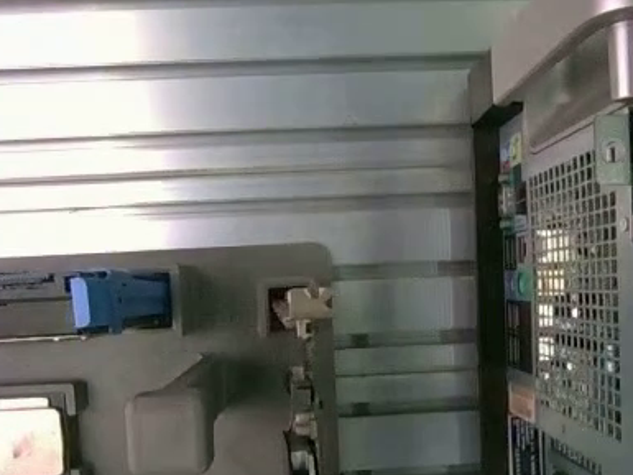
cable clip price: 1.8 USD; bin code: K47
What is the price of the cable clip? 1.8 USD
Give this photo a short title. Computer hardware on a ridged metal surface
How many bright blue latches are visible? There is one bright blue latch.
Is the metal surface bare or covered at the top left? Bare
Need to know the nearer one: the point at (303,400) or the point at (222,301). The point at (303,400).
